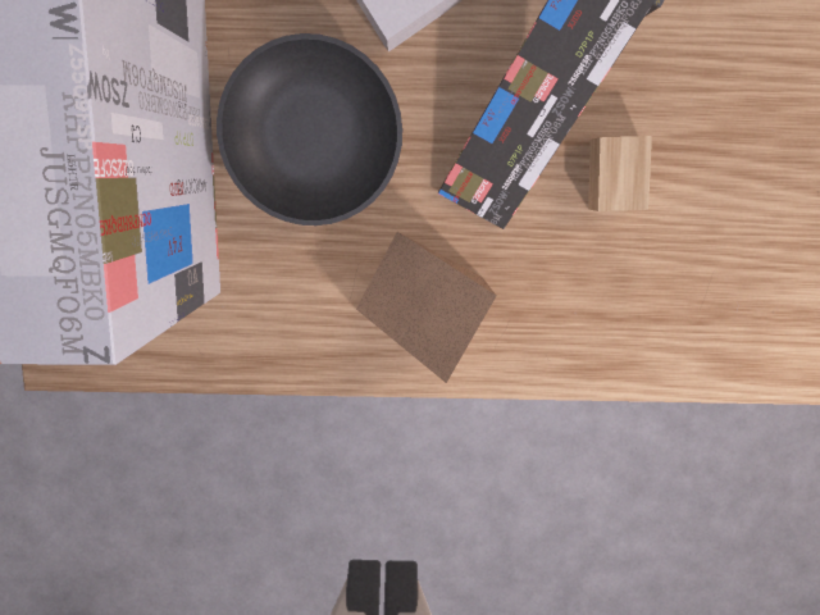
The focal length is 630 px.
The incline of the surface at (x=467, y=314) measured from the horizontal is 45°.
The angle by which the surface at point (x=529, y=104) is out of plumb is 69°.
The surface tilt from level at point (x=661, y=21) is 0°.
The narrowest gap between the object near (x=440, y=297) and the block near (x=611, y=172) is 77 millimetres.
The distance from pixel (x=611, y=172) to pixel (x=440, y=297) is 123 millimetres.
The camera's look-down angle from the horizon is 78°.
